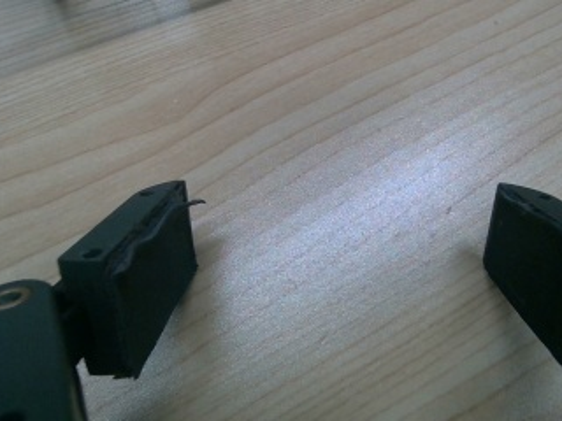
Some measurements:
What's the camera depth reading for point (489, 106)? I need it in centimeters.
12.2 centimeters

What is the distance between the camera and point (281, 311)? I need it in centimeters.
9.9 centimeters

does the camera sit more than 22 centimeters from point (494, 67)
no

